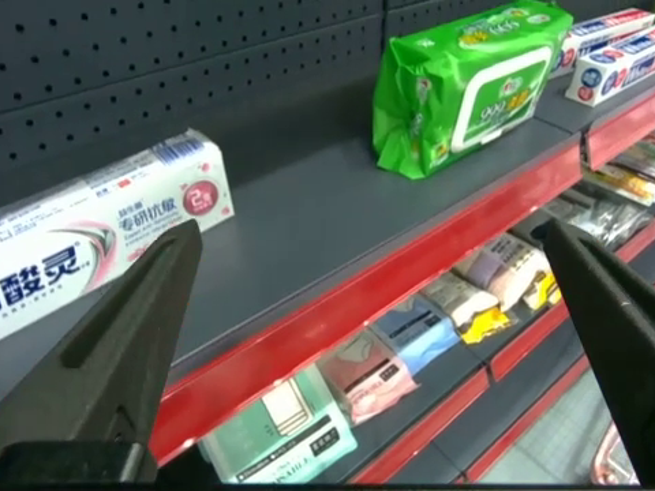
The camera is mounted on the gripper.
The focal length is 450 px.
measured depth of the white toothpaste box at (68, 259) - 29.3 cm
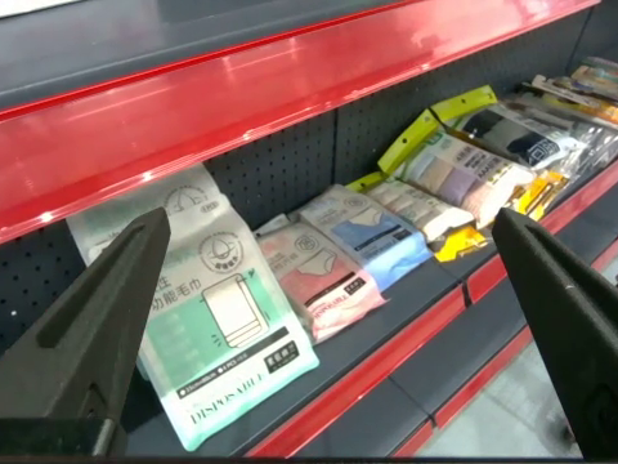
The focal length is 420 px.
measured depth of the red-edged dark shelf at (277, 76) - 19.8 cm
